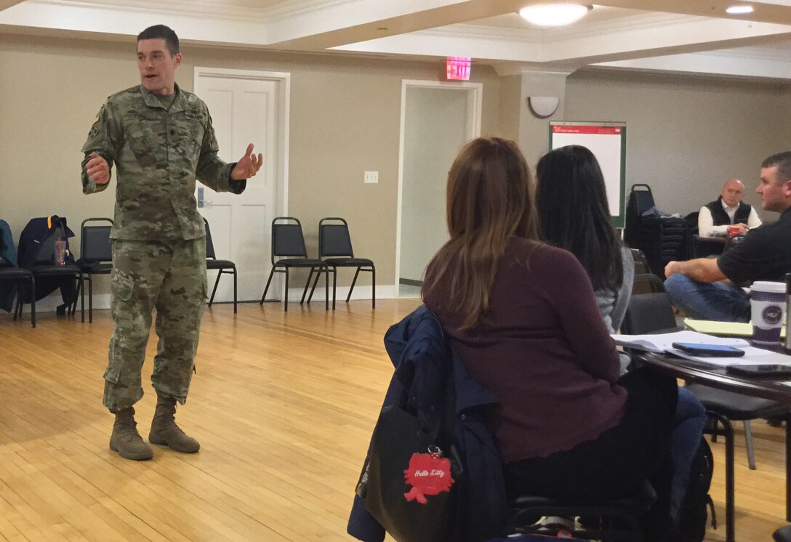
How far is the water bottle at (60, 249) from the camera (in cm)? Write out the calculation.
Opposite edges: (60, 237), (60, 265)
Real span across the view ≈ 22.7 cm
Apparent span = 265 - 237 = 28 px
Focal length ≈ 930 px
Depth = focal length · real span / apparent span = 930 · 22.7 / 28 = 754.0 cm
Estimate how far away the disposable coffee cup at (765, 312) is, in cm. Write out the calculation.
Opposite edges: (767, 281), (767, 343)
Real span across the view ≈ 17.3 cm
Apparent span = 343 - 281 = 62 px
Depth = focal length · real span / apparent span = 930 · 17.3 / 62 = 259.5 cm
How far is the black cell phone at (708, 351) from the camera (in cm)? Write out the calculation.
Opposite edges: (674, 348), (744, 352)
Real span across the view ≈ 17.2 cm
Apparent span = √((744 - 674)² + (352 - 348)²) = 70 px
Depth = focal length · real span / apparent span = 930 · 17.2 / 70 = 228.5 cm
